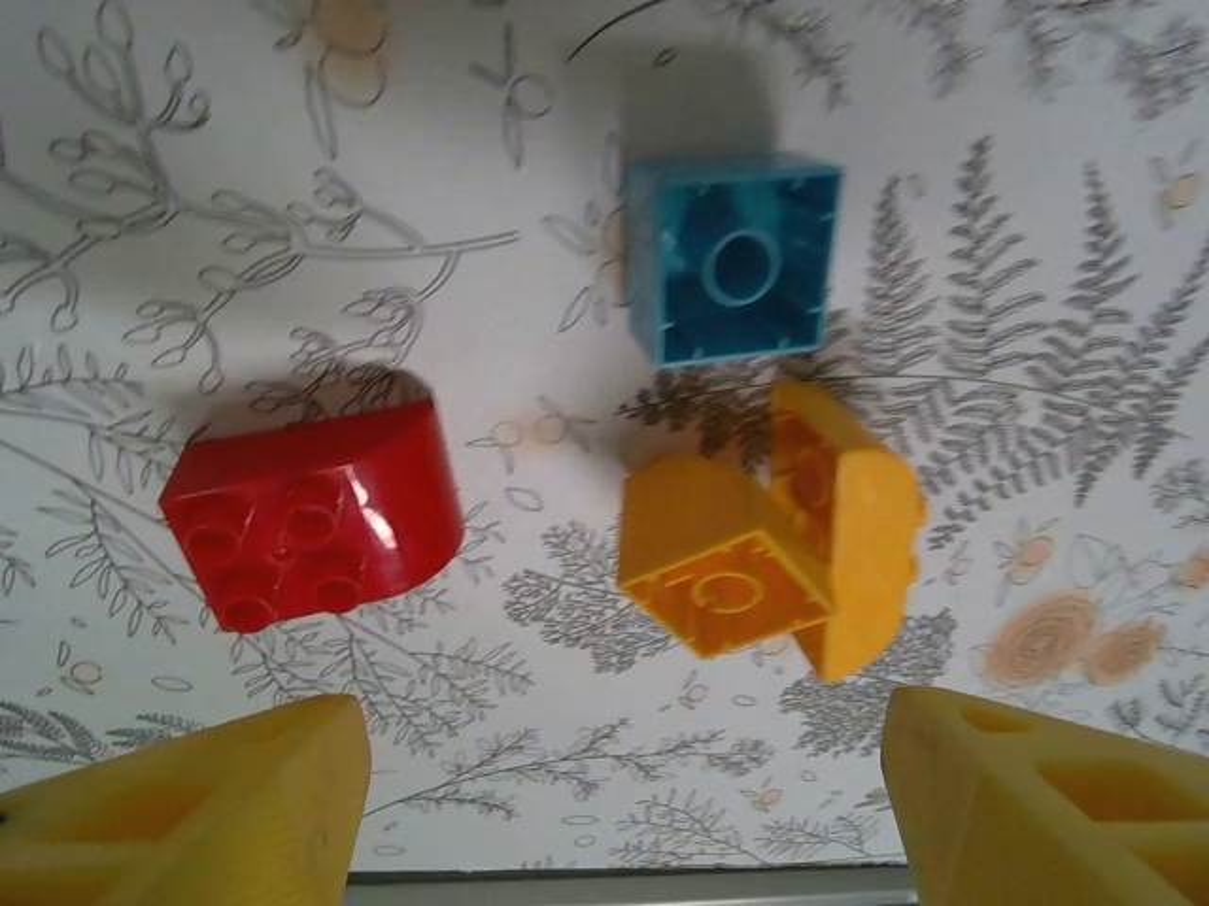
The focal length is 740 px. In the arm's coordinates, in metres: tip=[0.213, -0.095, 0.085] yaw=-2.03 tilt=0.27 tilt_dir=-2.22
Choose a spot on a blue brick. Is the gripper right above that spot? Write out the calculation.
Blue brick: pixel (732, 255)
Spot straight below the gripper: (530, 455)
Offset right in the image ≈ 0.034 m
Offset up in the image ≈ 0.044 m
Image right, in the arm's axes = (cos(yaw), sin(yaw)) = (cos(-2.03), sin(-2.03)) = (-0.443, -0.896)
Image up, in the arm's axes = (-sin(yaw), cos(yaw)) = (0.896, -0.443)
Move = offset right × image right + offset up × image up = 0.034 × (-0.443, -0.896) + 0.044 × (0.896, -0.443) = (0.024, -0.050) m
Target = tip + move = (0.213, -0.095) + (0.024, -0.050) = (0.237, -0.145) m
Length of the move = √(0.024² + (-0.050)²) = 0.055 m
Lined up (within 0.02 m)? 0.055 ≥ 0.02, so no
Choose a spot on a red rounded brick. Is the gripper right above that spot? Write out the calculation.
Red rounded brick: pixel (312, 520)
Spot straight below the gripper: (530, 455)
Offset right in the image ≈ -0.042 m
Offset up in the image ≈ 0.004 m
Image right, in the arm's axes = (cos(yaw), sin(yaw)) = (cos(-2.03), sin(-2.03)) = (-0.443, -0.896)
Image up, in the arm's axes = (-sin(yaw), cos(yaw)) = (0.896, -0.443)
Move = offset right × image right + offset up × image up = -0.042 × (-0.443, -0.896) + 0.004 × (0.896, -0.443) = (0.022, 0.036) m
Target = tip + move = (0.213, -0.095) + (0.022, 0.036) = (0.235, -0.059) m
Length of the move = √(0.022² + 0.036²) = 0.042 m
Lined up (within 0.02 m)? 0.042 ≥ 0.02, so no
